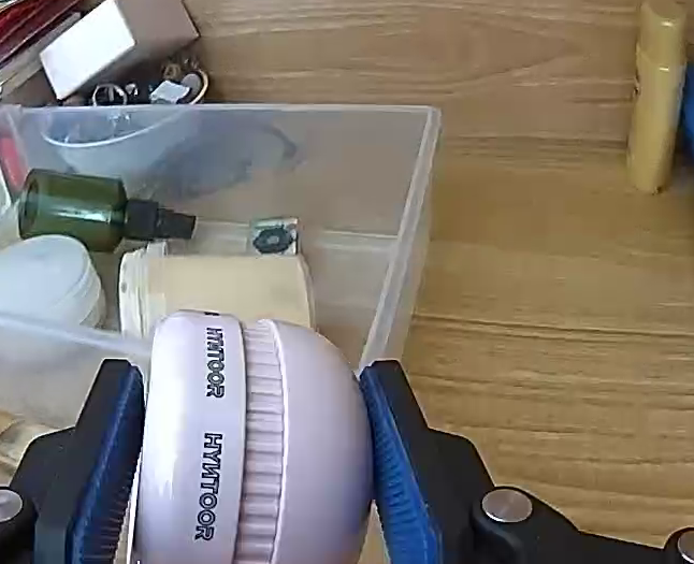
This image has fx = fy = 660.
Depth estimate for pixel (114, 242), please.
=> 33.4 cm
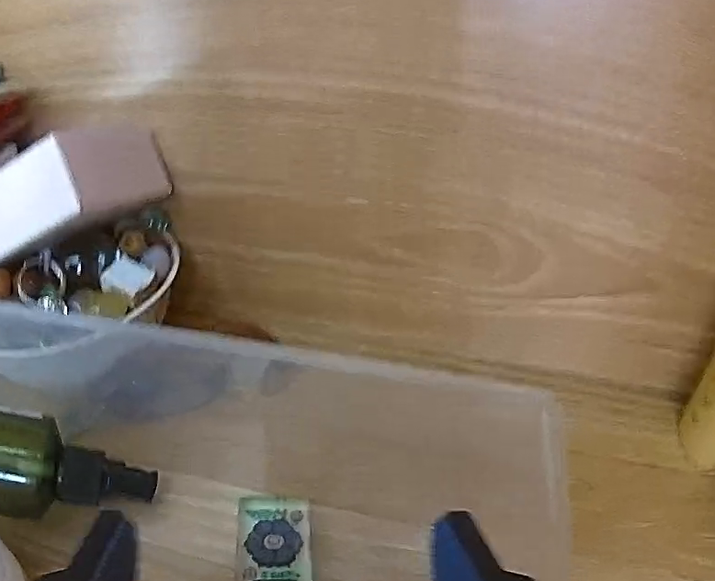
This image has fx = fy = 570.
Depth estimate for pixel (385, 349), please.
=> 28.8 cm
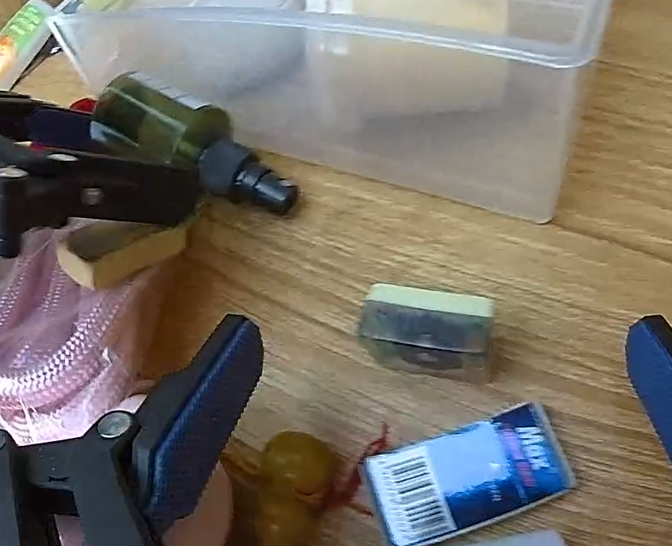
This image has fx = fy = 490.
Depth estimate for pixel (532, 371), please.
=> 13.0 cm
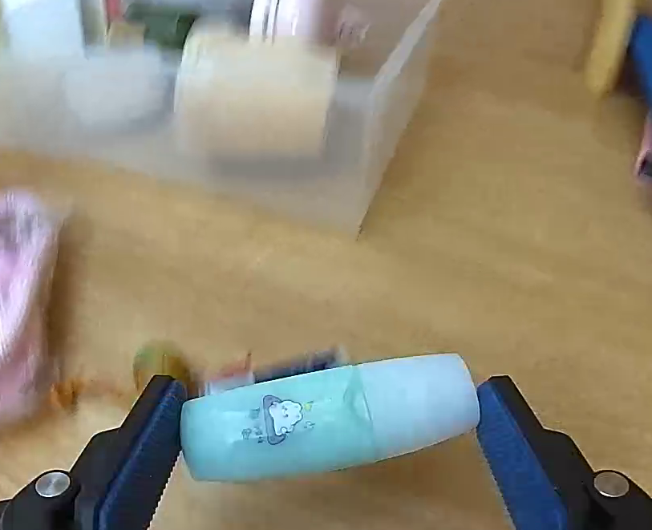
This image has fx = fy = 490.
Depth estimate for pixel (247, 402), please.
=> 11.1 cm
